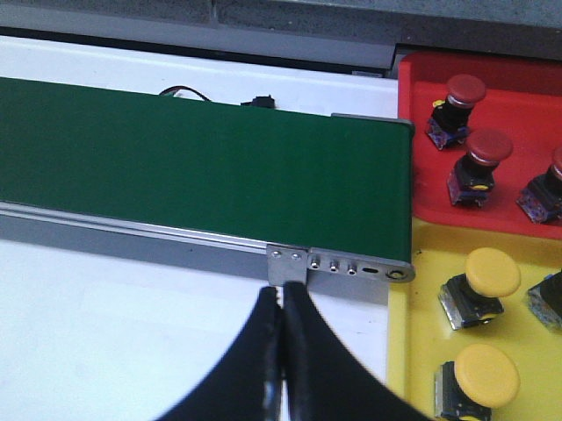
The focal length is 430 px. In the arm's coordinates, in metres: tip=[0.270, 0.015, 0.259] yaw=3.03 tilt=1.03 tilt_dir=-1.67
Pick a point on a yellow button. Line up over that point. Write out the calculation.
Yellow button: at (486, 374)
Going straight down, the gripper lands: below the image
Offset right in the image ≈ 0.116 m
Offset up in the image ≈ 0.034 m
Image right, in the arm's axes = (cos(yaw), sin(yaw)) = (cos(3.03), sin(3.03)) = (-0.994, 0.111)
Image up, in the arm's axes = (-sin(yaw), cos(yaw)) = (-0.111, -0.994)
Move = offset right · image right + offset up · image up = 0.116 · (-0.994, 0.111) + 0.034 · (-0.111, -0.994) = (-0.119, -0.021) m
Goal = tip + move = (0.270, 0.015) + (-0.119, -0.021) = (0.151, -0.006) m
Distance to move = √((-0.119)² + (-0.021)²) = 0.121 m
Lined up to begin with (within 0.02 m)? 0.121 ≥ 0.02, so no
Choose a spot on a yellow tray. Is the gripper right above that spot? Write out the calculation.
Yellow tray: at (422, 339)
Going straight down, the gripper lands: below the image
Offset right in the image ≈ 0.103 m
Offset up in the image ≈ 0.083 m
Image right, in the arm's axes = (cos(yaw), sin(yaw)) = (cos(3.03), sin(3.03)) = (-0.994, 0.111)
Image up, in the arm's axes = (-sin(yaw), cos(yaw)) = (-0.111, -0.994)
Move = offset right · image right + offset up · image up = 0.103 · (-0.994, 0.111) + 0.083 · (-0.111, -0.994) = (-0.112, -0.071) m
Goal = tip + move = (0.270, 0.015) + (-0.112, -0.071) = (0.158, -0.056) m
Distance to move = √((-0.112)² + (-0.071)²) = 0.133 m
Lined up (within 0.02 m)? 0.133 ≥ 0.02, so no
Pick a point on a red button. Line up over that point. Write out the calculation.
Red button: at (465, 88)
Going straight down, the gripper lands: below the image
Offset right in the image ≈ 0.174 m
Offset up in the image ≈ 0.297 m
Image right, in the arm's axes = (cos(yaw), sin(yaw)) = (cos(3.03), sin(3.03)) = (-0.994, 0.111)
Image up, in the arm's axes = (-sin(yaw), cos(yaw)) = (-0.111, -0.994)
Move = offset right · image right + offset up · image up = 0.174 · (-0.994, 0.111) + 0.297 · (-0.111, -0.994) = (-0.206, -0.276) m
Goal = tip + move = (0.270, 0.015) + (-0.206, -0.276) = (0.064, -0.261) m
Distance to move = √((-0.206)² + (-0.276)²) = 0.344 m
Lined up to begin with (within 0.02 m)? 0.344 ≥ 0.02, so no
